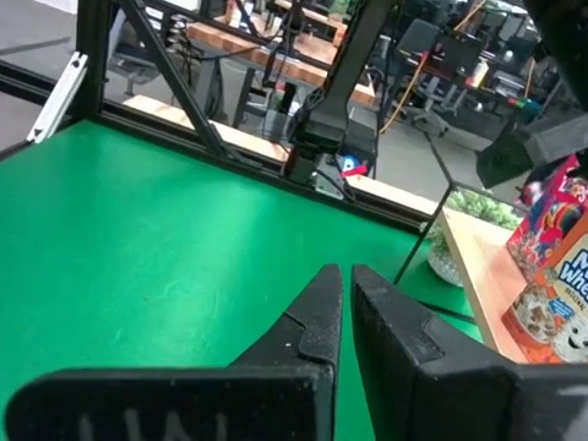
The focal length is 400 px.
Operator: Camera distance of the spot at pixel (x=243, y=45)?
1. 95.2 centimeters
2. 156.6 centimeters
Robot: 2
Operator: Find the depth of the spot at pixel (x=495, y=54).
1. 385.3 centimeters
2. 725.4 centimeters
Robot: 1
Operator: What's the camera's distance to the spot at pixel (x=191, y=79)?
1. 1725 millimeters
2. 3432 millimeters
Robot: 1
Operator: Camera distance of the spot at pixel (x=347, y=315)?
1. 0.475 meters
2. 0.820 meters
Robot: 1
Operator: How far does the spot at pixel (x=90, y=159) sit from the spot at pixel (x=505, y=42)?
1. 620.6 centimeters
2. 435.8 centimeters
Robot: 2
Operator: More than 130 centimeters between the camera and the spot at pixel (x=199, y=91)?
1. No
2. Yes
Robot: 2
